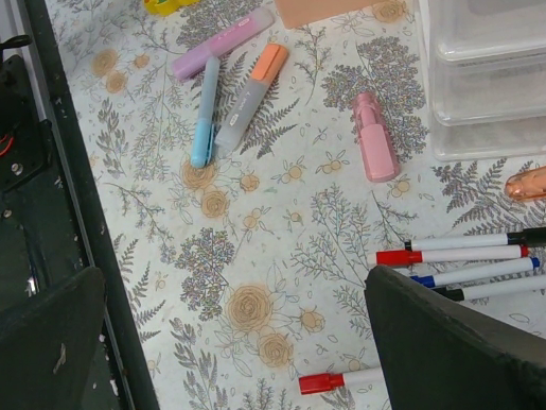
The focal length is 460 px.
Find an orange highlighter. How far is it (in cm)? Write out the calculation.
Position in the image: (268, 65)
Endpoints: (218, 156), (279, 45)
Size in the image = √((279 − 218)² + (156 − 45)²) = 127 px
Physical size ≈ 12.4 cm
Distance = focal length × physical size ÷ size in the image = 460 × 12.4 ÷ 127 = 44.9 cm
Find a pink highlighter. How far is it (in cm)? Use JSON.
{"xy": [377, 153], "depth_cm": 38.3}
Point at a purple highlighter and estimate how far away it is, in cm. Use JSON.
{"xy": [257, 20], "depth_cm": 47.7}
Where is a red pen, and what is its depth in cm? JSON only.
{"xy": [409, 256], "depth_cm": 35.0}
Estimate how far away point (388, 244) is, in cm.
36.9
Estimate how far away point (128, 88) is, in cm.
53.0
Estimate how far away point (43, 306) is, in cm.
10.5
